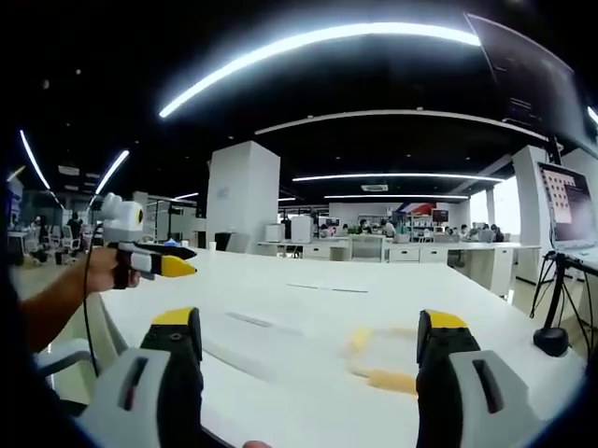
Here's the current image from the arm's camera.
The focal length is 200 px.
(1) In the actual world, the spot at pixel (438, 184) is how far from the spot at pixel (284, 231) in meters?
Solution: 4.67 meters
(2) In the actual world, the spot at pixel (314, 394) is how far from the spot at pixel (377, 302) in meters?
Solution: 0.38 meters
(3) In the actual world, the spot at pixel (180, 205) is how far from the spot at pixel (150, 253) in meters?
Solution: 6.38 meters
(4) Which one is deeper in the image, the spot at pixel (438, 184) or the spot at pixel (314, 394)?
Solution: The spot at pixel (438, 184)
